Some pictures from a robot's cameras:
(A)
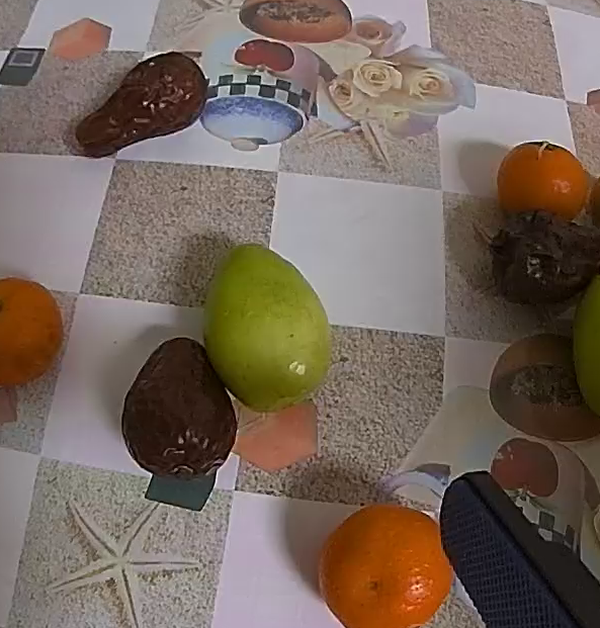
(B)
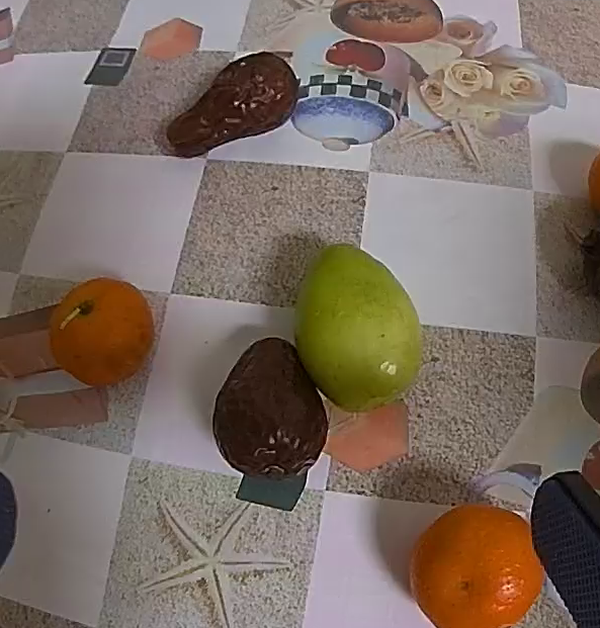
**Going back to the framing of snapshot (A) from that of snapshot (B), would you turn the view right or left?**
right

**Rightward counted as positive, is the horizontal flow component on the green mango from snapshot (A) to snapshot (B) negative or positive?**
positive

